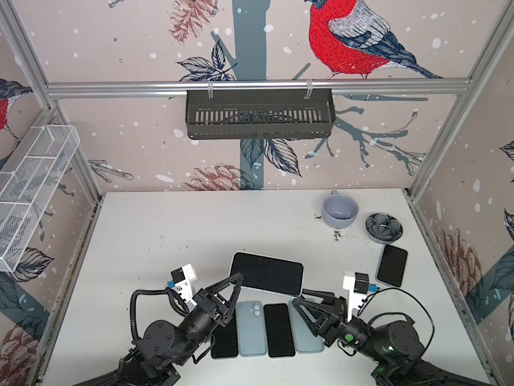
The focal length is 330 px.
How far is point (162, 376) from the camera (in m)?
0.606
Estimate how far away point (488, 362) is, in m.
0.898
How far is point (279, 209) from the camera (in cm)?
120.6
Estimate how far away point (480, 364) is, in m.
0.854
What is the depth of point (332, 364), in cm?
84.7
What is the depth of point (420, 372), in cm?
59.9
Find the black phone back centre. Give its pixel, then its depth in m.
(280, 340), 0.884 m
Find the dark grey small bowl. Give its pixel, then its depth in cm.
(382, 227), 111.7 cm
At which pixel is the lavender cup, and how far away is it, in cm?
(340, 211), 114.6 cm
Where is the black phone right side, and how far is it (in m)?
(392, 270), 1.017 m
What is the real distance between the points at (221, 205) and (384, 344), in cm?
75.5
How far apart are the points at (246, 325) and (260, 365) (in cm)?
10.7
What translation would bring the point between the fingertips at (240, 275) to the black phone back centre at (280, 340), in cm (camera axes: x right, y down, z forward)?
10.6, 20.4, 19.6
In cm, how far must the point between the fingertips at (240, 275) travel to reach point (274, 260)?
7.7
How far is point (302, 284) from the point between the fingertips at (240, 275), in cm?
12.6
